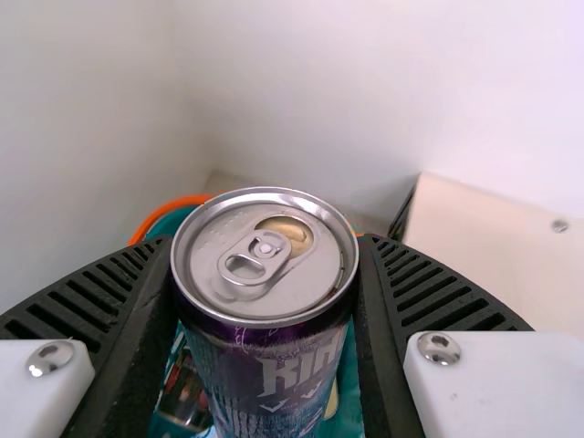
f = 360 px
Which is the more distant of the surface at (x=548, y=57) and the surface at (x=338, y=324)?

the surface at (x=548, y=57)

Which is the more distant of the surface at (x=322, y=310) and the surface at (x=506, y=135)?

the surface at (x=506, y=135)

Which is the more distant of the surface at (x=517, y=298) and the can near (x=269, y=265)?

the surface at (x=517, y=298)

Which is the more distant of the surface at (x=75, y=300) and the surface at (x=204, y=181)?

the surface at (x=204, y=181)

